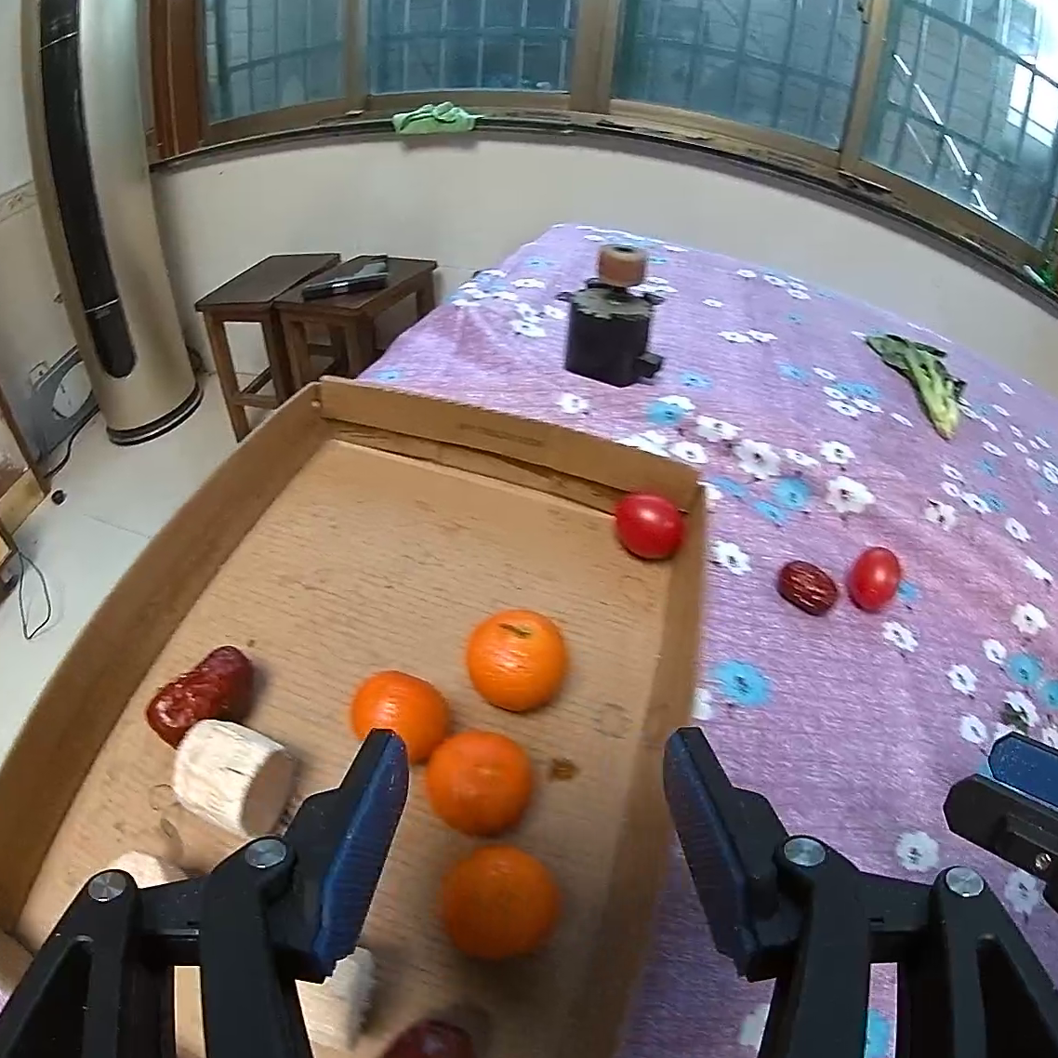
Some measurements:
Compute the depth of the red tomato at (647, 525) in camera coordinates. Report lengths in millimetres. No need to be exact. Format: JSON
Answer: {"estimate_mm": 250}
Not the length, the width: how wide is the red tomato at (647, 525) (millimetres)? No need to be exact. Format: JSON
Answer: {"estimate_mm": 31}
